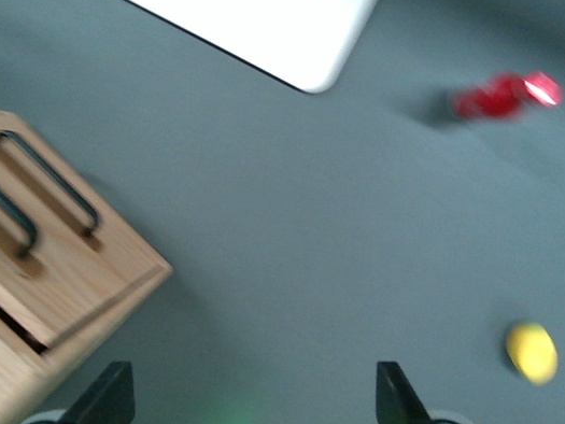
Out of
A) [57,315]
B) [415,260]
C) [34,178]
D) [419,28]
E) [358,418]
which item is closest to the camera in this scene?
[57,315]

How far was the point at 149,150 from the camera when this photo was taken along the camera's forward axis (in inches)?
24.55

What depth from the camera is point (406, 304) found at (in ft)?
2.105

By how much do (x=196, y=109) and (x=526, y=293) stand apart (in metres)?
0.571

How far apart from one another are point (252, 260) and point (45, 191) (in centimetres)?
29.9

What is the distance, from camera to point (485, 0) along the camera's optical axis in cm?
57.6

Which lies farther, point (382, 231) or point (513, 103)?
point (382, 231)

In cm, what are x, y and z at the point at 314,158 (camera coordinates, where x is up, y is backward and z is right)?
(7.8, -61.6, 4.7)

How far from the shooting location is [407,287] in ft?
2.092

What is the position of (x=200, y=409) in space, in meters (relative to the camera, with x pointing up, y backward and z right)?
(-0.334, -0.683, -0.138)

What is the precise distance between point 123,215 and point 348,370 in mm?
434

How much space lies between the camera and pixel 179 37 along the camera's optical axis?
598 mm

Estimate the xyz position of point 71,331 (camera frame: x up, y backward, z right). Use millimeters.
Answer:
(-111, -373, -195)

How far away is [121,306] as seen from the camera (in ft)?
1.494

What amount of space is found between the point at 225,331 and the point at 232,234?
162 mm

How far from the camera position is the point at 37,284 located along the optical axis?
359 mm

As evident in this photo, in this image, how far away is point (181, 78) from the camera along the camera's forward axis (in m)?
0.606

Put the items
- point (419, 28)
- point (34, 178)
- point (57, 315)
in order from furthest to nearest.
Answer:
1. point (419, 28)
2. point (34, 178)
3. point (57, 315)

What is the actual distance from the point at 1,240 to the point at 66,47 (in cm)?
36.4

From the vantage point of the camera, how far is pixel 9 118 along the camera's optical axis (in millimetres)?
588

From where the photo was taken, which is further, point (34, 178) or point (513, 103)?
point (34, 178)

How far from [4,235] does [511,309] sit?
2.219ft

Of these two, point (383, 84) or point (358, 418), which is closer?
point (383, 84)
